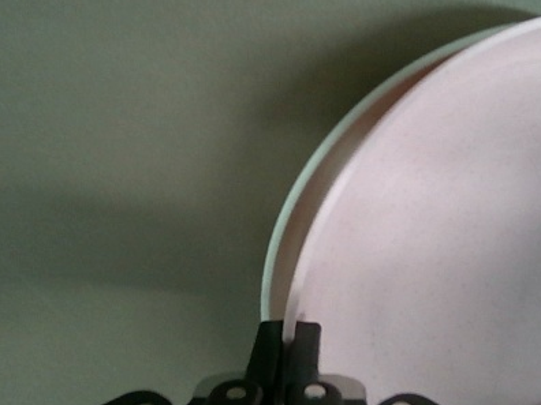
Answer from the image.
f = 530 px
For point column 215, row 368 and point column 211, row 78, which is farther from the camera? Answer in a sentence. That's point column 215, row 368.
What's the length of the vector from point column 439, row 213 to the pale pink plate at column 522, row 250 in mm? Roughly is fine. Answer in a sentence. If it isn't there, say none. It comes to 42 millimeters.
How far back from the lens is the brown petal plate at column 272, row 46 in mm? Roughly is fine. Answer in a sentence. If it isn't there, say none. none
